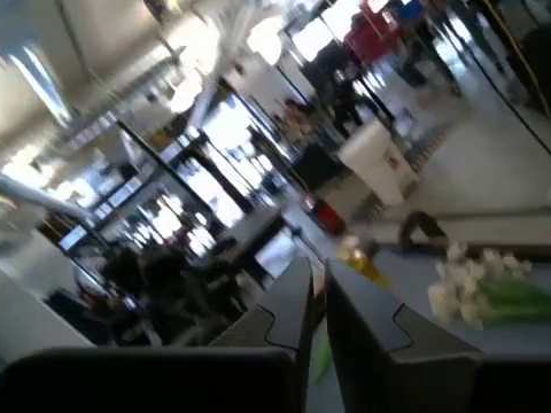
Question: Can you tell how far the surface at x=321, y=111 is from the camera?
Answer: 466.0 cm.

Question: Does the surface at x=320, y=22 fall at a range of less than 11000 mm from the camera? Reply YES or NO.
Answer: YES.

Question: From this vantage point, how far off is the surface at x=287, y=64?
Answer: 473.8 cm.

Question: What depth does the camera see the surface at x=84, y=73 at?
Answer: 404.8 cm.

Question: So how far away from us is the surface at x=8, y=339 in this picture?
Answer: 472.8 cm.

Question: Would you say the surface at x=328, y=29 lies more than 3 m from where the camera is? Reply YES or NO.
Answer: YES.

